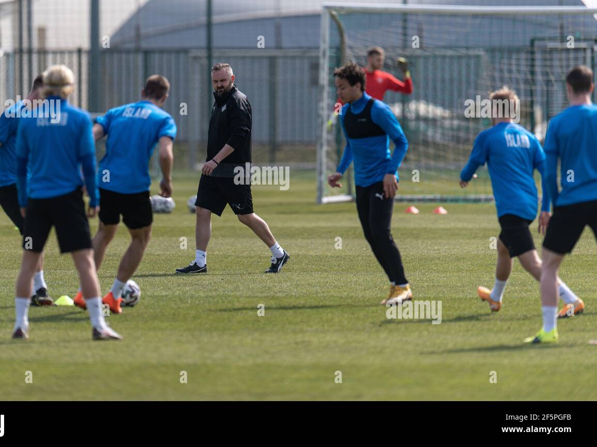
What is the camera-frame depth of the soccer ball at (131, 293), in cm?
1653.1
